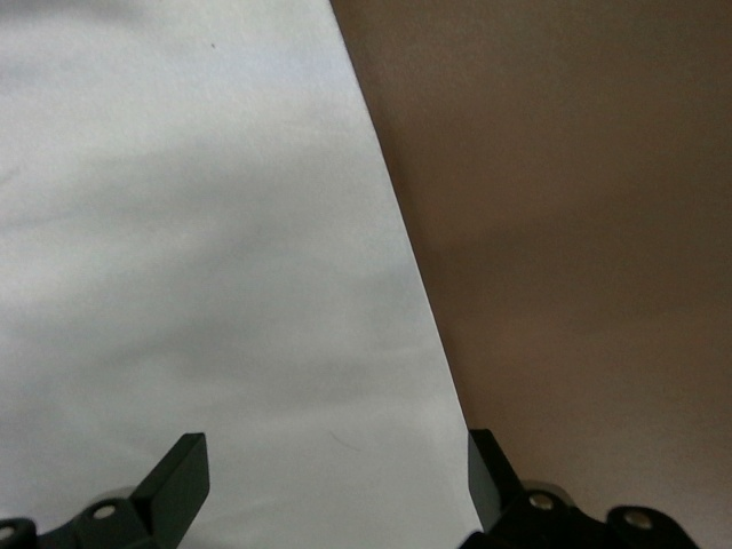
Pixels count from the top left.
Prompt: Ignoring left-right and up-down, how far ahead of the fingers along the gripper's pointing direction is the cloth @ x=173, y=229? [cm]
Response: Around 4.6 cm.

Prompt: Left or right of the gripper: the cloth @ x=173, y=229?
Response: Left.

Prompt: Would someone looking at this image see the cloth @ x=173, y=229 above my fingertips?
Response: Yes.

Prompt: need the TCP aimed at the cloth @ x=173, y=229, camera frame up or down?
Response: Up.

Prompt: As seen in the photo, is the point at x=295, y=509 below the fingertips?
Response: Yes.

